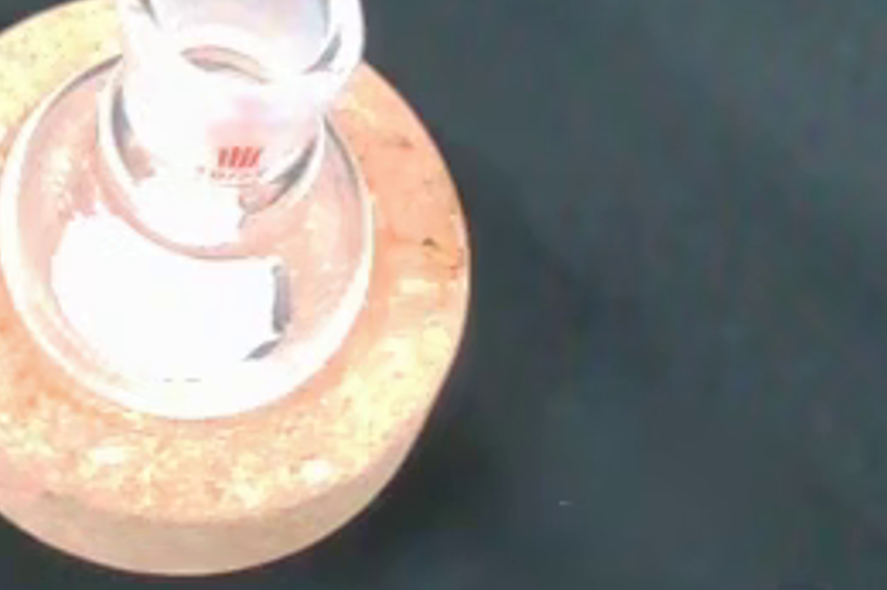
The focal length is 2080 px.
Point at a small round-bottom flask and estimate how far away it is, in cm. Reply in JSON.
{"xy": [179, 274], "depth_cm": 26.8}
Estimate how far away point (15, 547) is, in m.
0.300
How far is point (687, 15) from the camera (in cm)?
34.8
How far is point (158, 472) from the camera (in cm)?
27.9
